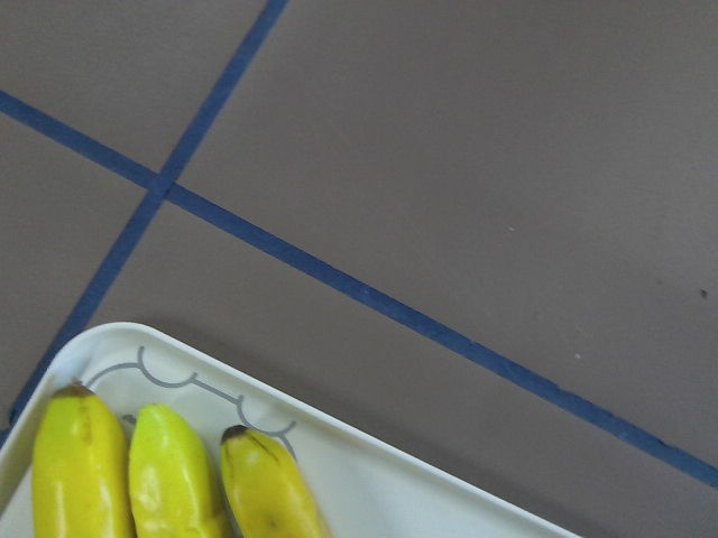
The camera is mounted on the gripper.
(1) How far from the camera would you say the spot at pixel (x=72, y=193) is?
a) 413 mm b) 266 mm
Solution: b
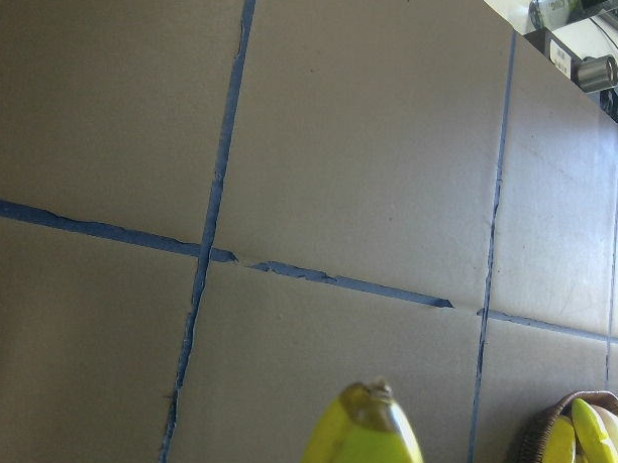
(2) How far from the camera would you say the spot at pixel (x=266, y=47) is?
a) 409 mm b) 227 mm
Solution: a
